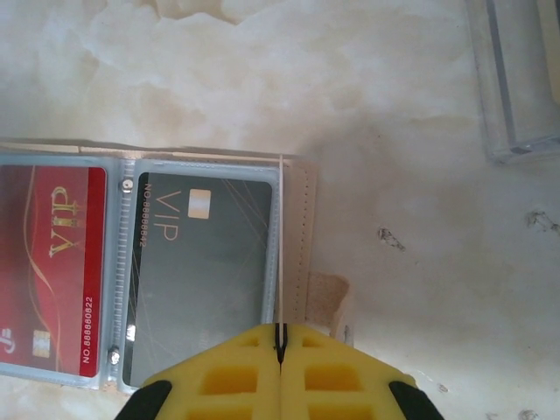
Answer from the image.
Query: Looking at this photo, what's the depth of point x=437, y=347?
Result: about 12.7 cm
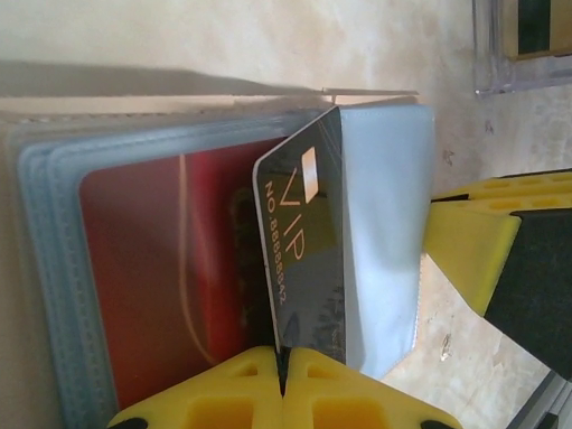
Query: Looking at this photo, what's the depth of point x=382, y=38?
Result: about 14.2 cm
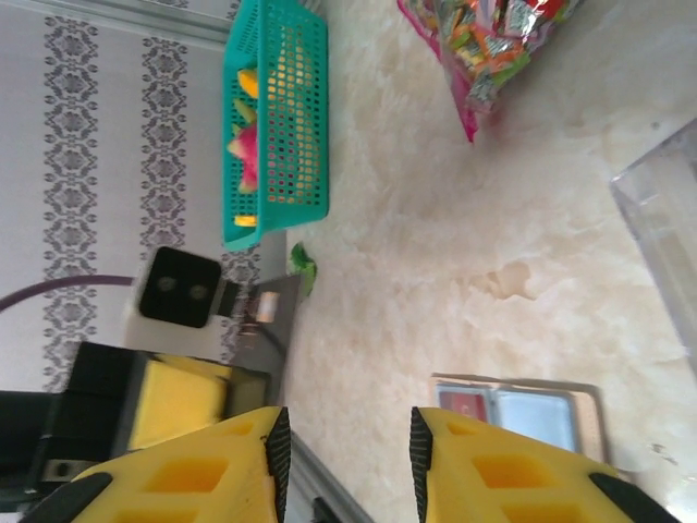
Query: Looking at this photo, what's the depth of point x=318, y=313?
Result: about 62.5 cm
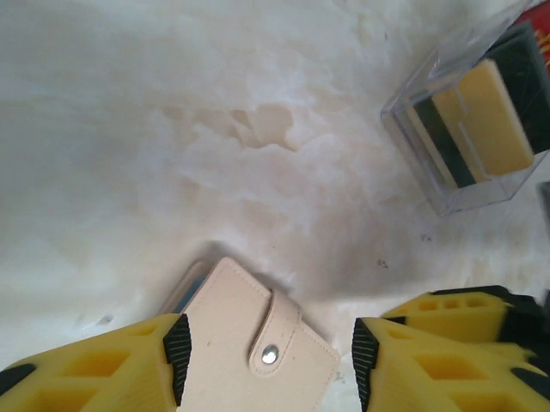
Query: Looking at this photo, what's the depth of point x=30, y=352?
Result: about 13.7 cm
